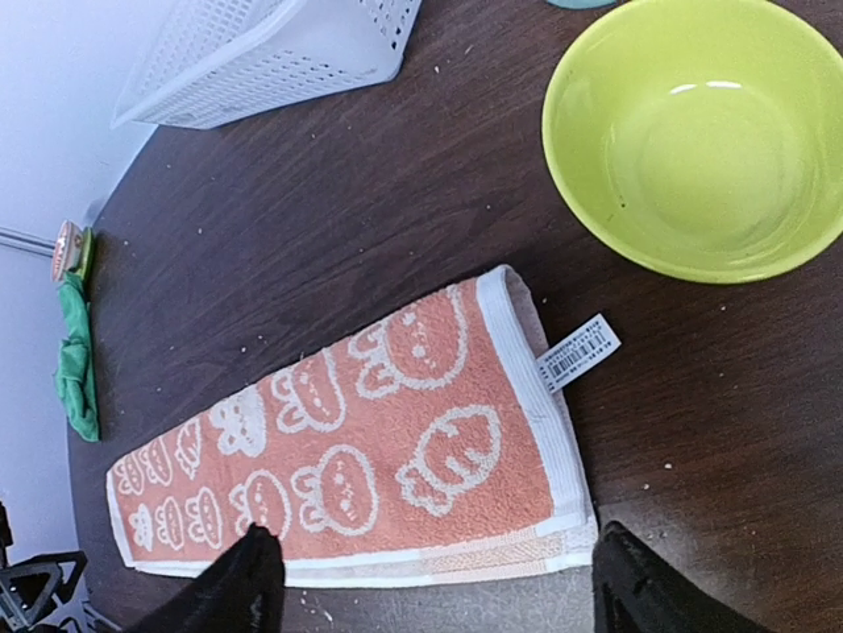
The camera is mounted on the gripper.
how far is the white label from the camera along each axis (x right, y up, z backward)? give three numbers in cm. (6.0, -1.5, -16.9)
